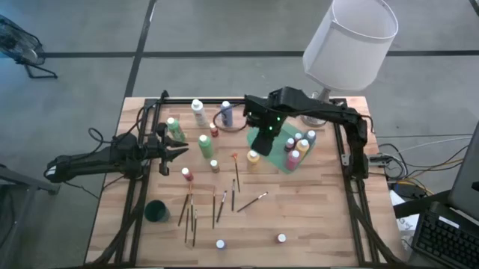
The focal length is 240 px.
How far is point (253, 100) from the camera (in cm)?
66.7
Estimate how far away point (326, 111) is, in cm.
64.1
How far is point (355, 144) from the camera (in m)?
0.707
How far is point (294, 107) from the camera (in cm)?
61.8
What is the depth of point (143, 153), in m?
0.820
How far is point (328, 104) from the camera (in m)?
0.651
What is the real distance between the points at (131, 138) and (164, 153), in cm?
12.0
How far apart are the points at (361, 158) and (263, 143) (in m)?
0.373
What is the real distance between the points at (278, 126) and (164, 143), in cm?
41.3
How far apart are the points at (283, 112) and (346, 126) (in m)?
0.187
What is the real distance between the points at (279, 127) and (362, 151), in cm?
29.8
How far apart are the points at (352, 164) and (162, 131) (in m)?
0.712
